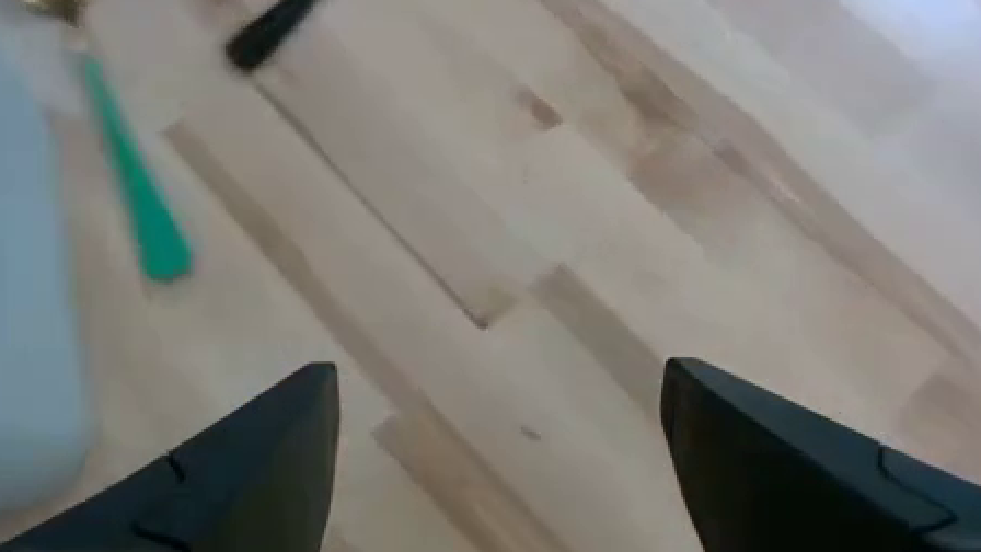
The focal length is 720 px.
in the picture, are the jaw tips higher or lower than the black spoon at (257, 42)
lower
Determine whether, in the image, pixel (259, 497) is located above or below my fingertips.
below
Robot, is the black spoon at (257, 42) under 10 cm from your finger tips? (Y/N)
N
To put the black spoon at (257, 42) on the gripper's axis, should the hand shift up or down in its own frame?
up
